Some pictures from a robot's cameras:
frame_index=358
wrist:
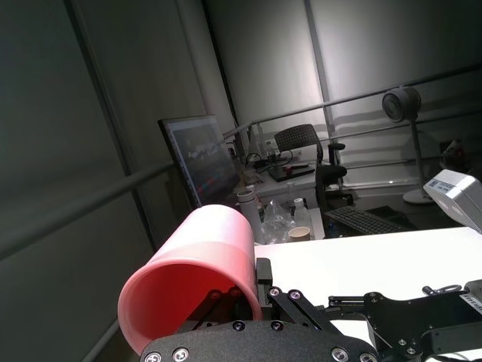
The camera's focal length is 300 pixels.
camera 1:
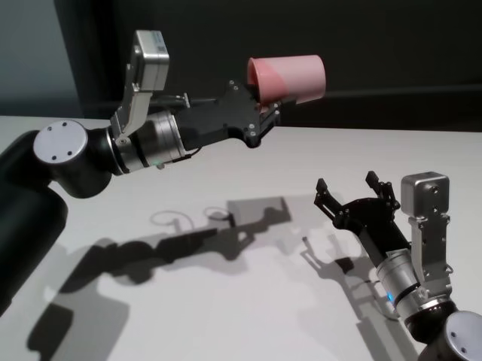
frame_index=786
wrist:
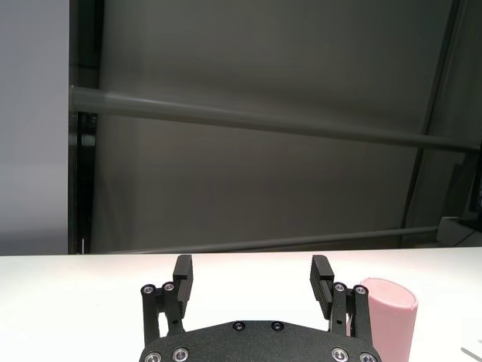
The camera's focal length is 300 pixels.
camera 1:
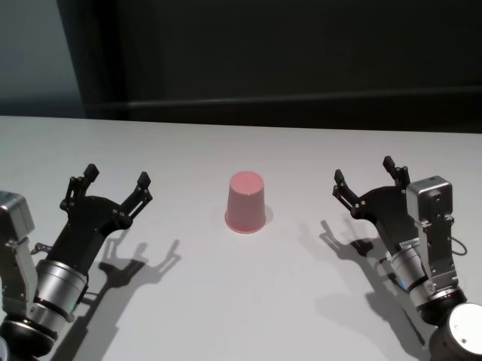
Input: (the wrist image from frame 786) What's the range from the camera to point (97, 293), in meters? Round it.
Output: 0.4 meters.
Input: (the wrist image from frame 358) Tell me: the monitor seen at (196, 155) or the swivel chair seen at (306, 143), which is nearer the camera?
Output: The monitor.
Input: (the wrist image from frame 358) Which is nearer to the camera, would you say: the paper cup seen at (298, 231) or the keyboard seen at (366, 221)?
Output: The paper cup.
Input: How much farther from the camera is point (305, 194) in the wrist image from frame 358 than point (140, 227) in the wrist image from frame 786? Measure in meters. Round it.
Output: 0.6 meters.
